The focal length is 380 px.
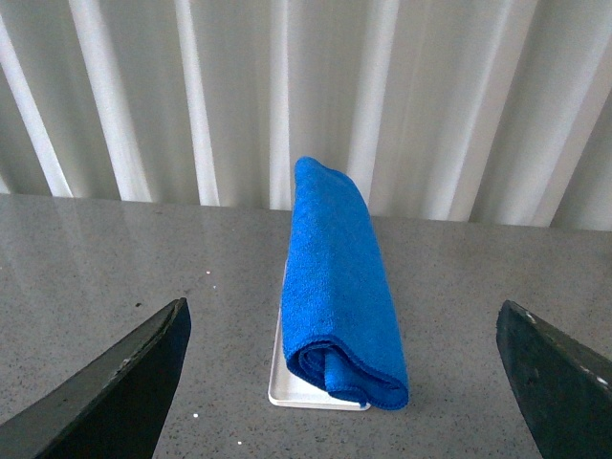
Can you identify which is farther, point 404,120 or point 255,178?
point 255,178

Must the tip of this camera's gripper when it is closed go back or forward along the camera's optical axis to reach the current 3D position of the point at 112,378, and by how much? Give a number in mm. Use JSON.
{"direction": "back", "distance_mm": 33}

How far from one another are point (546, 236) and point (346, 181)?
427mm

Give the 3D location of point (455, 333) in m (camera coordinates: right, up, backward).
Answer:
(0.190, -0.124, -0.483)

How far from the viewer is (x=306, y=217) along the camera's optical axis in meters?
0.410

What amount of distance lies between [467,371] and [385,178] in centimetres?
38.2

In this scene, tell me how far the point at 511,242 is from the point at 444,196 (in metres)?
0.143

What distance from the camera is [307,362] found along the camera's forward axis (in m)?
0.304

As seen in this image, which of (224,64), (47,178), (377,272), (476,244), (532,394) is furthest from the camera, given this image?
(47,178)

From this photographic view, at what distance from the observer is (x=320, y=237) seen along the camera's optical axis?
38.1 centimetres

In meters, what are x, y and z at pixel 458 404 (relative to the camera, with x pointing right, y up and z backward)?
(0.159, -0.175, -0.394)

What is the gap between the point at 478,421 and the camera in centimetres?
37.8

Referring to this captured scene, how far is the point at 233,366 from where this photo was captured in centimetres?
42.5

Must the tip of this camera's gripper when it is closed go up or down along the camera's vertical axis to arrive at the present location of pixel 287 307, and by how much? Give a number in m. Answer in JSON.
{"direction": "down", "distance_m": 0.040}

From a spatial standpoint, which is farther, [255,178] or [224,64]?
[255,178]

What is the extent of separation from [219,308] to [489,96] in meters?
0.522

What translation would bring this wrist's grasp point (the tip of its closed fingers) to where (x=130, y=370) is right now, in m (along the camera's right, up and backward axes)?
(-0.042, -0.004, 0.030)

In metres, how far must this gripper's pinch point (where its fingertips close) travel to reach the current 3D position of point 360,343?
0.212

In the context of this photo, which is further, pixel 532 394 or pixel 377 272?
pixel 377 272

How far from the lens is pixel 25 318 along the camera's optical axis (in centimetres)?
47.7

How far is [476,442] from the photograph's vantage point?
1.178 ft

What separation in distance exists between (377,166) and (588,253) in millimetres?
397

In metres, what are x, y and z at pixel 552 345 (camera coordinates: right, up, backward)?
(0.052, -0.023, -0.080)

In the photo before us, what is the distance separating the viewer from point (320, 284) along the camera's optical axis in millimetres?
330

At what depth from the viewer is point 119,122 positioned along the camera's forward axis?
2.147 feet

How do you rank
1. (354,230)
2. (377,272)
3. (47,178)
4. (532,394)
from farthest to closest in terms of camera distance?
(47,178) → (354,230) → (377,272) → (532,394)

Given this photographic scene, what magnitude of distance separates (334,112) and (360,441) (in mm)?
509
